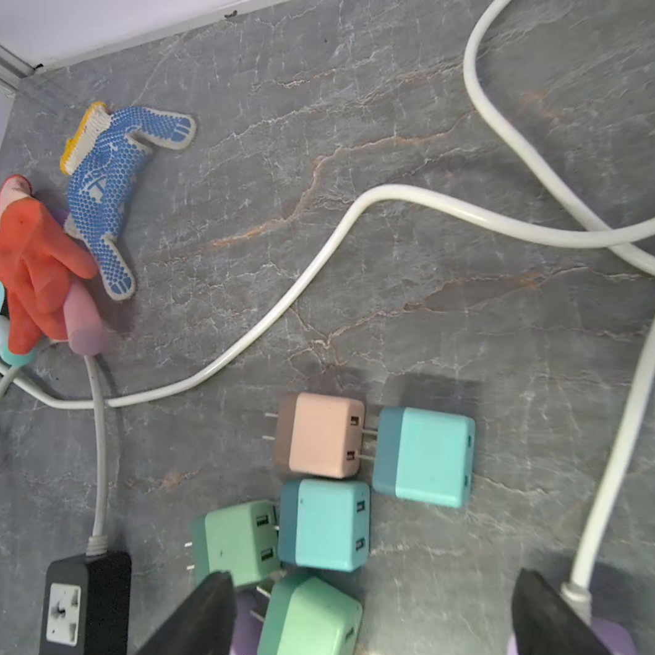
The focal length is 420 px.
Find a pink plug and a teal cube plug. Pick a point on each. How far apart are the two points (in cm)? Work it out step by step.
Pink plug: at (83, 320), depth ≈ 33.1 cm
Teal cube plug: at (425, 441), depth ≈ 20.4 cm
Difference across the image ≈ 26.3 cm
Depth difference = 33.1 - 20.4 = 12.7 cm
Straight-line distance = √(difference across the image² + depth difference²) = √(26.3² + 12.7²) = 29.2 cm
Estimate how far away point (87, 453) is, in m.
0.35
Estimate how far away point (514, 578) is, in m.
0.20
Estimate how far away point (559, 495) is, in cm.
19.9
